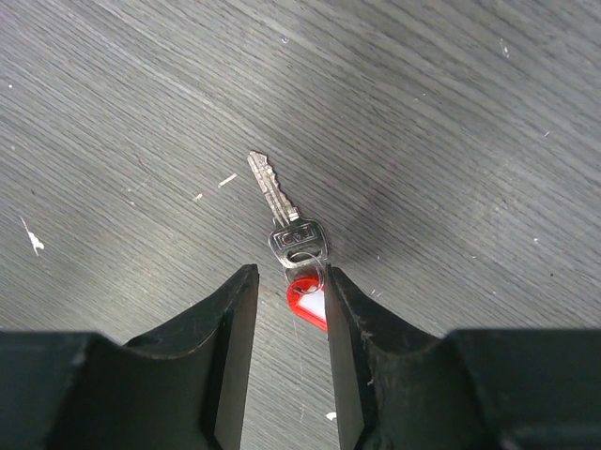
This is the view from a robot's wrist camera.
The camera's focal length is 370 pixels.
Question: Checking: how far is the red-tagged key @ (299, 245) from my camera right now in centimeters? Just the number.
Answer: 15.5

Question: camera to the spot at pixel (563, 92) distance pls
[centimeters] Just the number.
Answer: 11.0

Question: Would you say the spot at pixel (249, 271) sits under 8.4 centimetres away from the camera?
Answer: No.

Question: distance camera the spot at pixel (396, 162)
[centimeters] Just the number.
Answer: 13.2

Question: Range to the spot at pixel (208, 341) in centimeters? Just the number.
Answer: 7.4

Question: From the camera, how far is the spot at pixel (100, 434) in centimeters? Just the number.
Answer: 4.0

